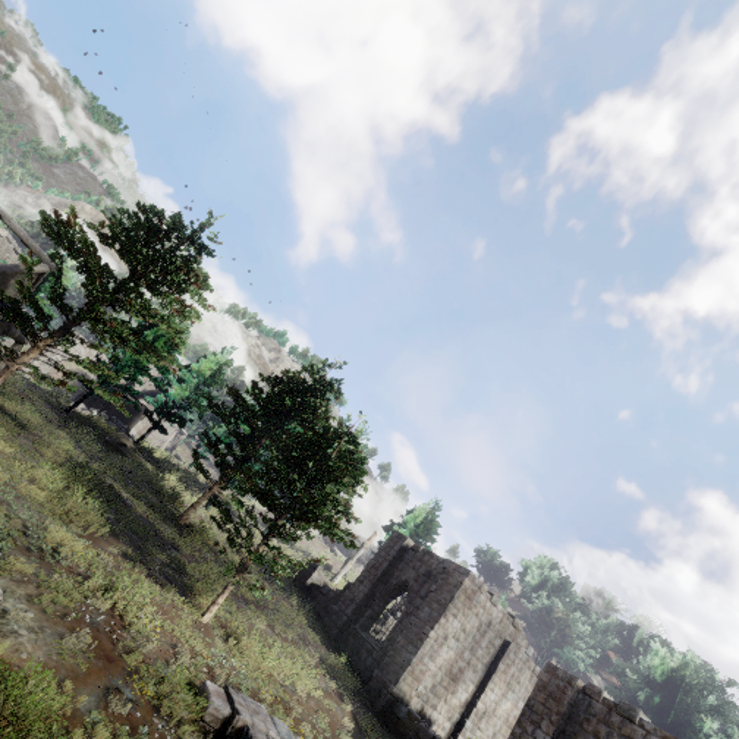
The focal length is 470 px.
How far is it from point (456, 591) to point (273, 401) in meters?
12.5

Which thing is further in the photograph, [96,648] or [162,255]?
[162,255]

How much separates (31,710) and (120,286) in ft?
51.0

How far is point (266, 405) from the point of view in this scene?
24.0 metres

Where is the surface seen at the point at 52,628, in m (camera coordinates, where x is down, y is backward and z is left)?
(4.92, -8.51, 5.97)

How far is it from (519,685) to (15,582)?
76.6 feet

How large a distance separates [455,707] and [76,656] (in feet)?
60.1

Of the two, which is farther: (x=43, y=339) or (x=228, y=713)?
(x=43, y=339)

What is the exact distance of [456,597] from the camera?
64.6 feet

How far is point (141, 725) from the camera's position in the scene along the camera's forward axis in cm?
793

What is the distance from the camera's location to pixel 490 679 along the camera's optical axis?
20.9 meters

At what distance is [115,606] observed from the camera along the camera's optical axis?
10.8 meters

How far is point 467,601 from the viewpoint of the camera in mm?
20022

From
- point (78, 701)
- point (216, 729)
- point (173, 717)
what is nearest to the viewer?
point (78, 701)

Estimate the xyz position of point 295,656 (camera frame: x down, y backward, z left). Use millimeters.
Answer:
(10350, -16002, 2640)

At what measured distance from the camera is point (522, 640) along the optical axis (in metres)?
22.7

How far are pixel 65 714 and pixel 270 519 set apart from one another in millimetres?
9063

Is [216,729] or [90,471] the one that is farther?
[90,471]

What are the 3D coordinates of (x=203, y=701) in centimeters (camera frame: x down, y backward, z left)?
(698, -927, 347)

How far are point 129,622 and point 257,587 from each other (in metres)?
4.07

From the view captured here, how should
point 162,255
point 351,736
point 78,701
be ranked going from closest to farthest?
point 78,701 → point 351,736 → point 162,255

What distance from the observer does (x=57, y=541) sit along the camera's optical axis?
39.3 feet

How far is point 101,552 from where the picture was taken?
13.3m
